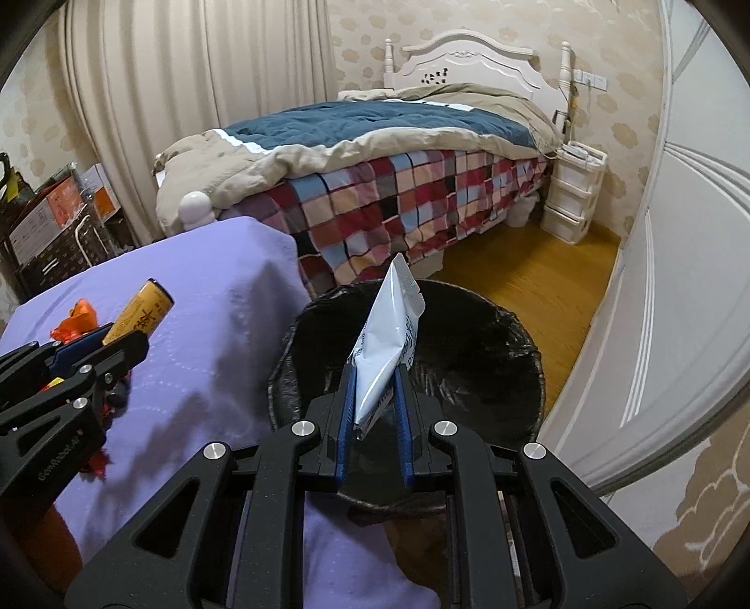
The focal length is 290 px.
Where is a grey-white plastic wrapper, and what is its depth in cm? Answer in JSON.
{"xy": [386, 341], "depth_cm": 12.5}
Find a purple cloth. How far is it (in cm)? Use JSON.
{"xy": [230, 276], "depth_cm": 26.8}
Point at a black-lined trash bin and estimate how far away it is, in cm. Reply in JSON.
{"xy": [477, 360], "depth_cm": 34.2}
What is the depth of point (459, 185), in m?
0.869
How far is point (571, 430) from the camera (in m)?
0.382
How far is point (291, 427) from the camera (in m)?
0.075
